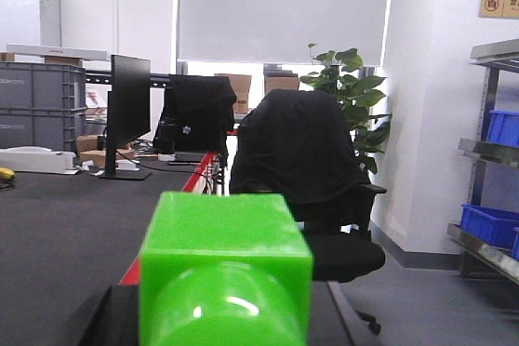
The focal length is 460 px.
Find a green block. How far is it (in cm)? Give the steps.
Position in the image: (226, 249)
Edges: (139, 308), (310, 308)
Apparent span = 310 - 139 = 171 px
Real span ≈ 3.2 cm
Distance = focal length × real span / apparent span = 460 × 3.2 / 171 = 8.6 cm
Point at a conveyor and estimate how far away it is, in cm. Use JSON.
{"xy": [17, 249], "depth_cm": 92.2}
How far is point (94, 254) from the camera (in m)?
0.905
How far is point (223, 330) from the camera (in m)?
0.072
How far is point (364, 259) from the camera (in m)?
1.881
